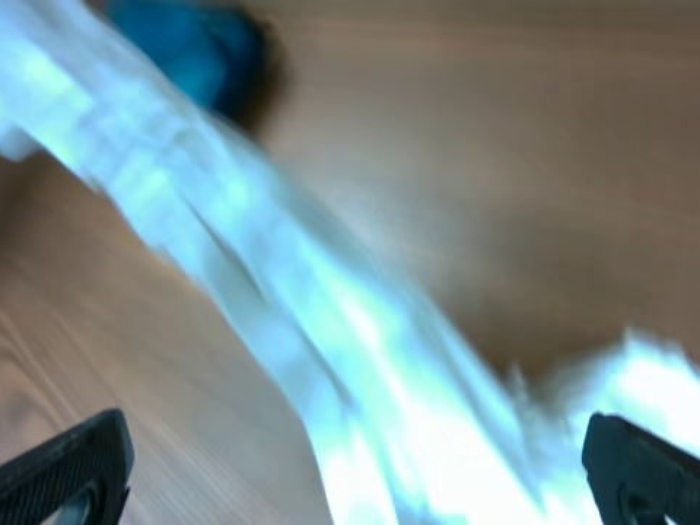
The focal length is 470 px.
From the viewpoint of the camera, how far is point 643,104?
371mm

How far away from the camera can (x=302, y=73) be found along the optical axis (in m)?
0.581

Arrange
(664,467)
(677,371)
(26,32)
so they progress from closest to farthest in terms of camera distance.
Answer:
(664,467) < (26,32) < (677,371)

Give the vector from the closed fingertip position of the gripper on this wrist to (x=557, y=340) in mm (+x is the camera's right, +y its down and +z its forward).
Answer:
(152, 24, 253)

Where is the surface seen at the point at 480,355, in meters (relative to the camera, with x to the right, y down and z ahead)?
(0.104, 0.074, 0.372)

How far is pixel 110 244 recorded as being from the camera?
0.657m

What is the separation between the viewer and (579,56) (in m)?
0.411

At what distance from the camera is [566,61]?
0.416 metres

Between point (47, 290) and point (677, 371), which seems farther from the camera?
point (47, 290)

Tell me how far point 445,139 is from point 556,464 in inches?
11.58

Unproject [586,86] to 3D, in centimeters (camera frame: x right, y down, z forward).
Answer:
(20.5, -15.2, 39.9)

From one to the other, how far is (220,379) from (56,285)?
36.2 centimetres

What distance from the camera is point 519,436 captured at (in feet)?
1.071

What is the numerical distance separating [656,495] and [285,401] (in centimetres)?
39.7

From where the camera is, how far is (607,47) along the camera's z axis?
40.1 centimetres

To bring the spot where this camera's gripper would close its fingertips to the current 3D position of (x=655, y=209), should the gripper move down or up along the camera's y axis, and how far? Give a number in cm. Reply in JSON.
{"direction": "up", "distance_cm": 7.4}

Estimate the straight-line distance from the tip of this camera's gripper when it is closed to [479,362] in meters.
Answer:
0.295

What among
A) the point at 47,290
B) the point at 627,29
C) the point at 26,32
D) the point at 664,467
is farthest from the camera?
the point at 47,290

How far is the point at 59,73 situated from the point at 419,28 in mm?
408

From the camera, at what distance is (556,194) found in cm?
38.3

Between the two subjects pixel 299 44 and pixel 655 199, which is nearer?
pixel 655 199

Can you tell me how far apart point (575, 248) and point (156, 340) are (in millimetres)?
452

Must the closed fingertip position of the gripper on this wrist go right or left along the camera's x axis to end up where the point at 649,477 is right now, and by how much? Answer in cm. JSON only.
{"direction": "right", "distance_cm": 4.5}

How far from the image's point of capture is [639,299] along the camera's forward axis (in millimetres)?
330

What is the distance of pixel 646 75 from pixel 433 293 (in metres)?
0.252

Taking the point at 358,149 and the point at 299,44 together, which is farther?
the point at 299,44

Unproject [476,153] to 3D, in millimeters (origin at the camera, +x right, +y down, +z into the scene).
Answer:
(116, -100, 430)
